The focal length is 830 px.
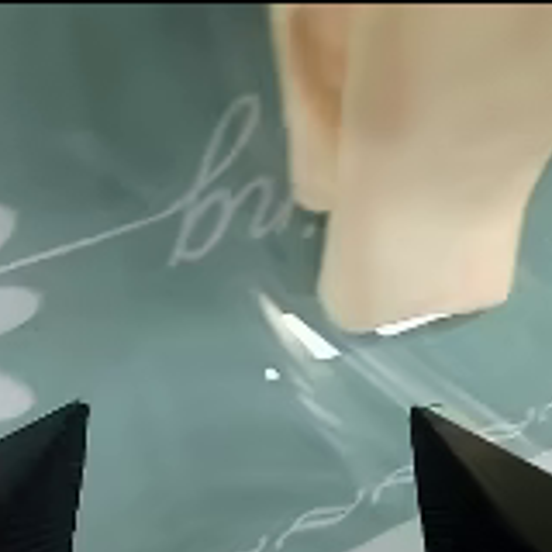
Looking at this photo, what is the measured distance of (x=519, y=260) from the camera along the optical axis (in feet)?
0.881

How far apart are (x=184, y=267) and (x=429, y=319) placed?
0.087 meters

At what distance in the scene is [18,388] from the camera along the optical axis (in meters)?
0.202

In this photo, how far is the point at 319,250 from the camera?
0.761 ft

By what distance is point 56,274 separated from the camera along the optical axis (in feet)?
0.646

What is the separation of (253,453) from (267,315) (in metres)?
0.045

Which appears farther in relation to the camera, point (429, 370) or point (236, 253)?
point (429, 370)

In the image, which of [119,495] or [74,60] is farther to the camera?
[119,495]

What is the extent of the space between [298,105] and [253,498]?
120 millimetres

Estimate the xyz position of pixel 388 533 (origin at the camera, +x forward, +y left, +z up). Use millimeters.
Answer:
(287, -39, -90)

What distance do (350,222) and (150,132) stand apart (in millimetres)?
60

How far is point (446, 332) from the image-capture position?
0.265 meters

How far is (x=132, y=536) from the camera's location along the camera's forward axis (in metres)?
0.235

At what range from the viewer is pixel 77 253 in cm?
19.8

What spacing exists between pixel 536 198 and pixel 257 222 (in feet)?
0.321

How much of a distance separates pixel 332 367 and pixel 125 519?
0.244ft

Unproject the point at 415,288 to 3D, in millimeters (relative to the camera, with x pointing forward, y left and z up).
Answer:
(245, -41, -4)

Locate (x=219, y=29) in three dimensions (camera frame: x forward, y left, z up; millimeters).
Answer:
(196, 13, 58)

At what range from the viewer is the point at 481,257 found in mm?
251

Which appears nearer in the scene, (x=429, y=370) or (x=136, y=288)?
(x=136, y=288)

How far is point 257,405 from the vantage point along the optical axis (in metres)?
0.240
